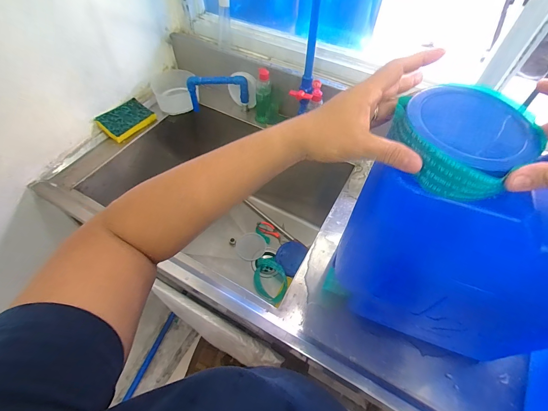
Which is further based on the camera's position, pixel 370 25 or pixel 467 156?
pixel 370 25

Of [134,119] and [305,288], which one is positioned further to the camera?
[134,119]

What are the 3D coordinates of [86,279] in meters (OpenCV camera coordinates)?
(-0.152, 0.060, 0.231)

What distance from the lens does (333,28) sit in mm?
896

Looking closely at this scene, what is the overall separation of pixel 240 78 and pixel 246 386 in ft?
2.639

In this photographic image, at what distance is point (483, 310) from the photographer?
0.359 metres

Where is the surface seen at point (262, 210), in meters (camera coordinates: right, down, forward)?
(-0.044, 0.021, 1.145)

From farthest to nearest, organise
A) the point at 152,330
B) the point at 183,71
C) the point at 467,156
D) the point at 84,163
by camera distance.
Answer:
1. the point at 152,330
2. the point at 183,71
3. the point at 84,163
4. the point at 467,156

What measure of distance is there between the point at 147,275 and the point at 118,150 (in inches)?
26.01

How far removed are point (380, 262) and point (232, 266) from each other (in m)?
0.698

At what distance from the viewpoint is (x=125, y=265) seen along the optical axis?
256 mm

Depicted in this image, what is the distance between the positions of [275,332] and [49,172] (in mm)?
681

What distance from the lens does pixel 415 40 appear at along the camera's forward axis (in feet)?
7.284

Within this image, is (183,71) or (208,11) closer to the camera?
(208,11)

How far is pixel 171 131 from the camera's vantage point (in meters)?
0.911

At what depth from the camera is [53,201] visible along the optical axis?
27.44 inches

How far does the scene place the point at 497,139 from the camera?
260 millimetres

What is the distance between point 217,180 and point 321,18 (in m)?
0.829

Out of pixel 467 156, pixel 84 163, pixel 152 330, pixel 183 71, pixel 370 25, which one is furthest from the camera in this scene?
pixel 152 330

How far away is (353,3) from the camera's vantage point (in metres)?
0.838

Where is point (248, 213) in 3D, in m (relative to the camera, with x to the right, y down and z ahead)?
(-0.099, 0.032, 1.112)

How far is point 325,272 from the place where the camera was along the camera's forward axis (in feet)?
2.012

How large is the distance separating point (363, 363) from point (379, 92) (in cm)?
46.6
